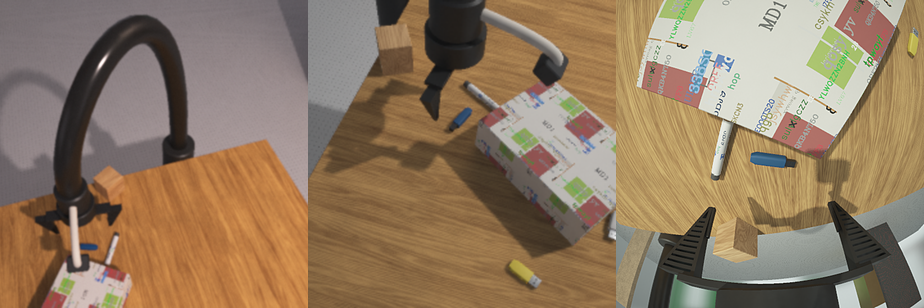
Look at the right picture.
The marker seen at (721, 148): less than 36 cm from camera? yes
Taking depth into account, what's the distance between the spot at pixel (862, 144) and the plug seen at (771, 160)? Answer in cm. about 12 cm
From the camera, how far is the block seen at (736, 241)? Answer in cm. about 20 cm
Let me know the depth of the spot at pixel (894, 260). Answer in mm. about 1295 mm
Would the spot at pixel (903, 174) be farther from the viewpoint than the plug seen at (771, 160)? yes
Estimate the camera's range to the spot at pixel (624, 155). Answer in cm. about 16 cm
